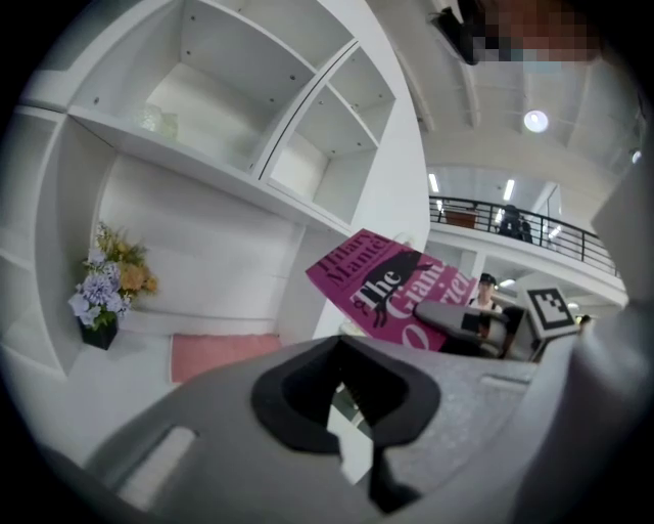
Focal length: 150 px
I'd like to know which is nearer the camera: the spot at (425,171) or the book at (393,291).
the book at (393,291)

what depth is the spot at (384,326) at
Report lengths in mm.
176 millimeters

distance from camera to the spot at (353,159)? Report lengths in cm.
50.4 centimeters

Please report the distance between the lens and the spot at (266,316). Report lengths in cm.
60.9 centimeters

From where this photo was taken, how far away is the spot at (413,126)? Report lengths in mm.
1047 millimeters

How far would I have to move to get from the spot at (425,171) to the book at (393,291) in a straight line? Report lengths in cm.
193.9 centimeters

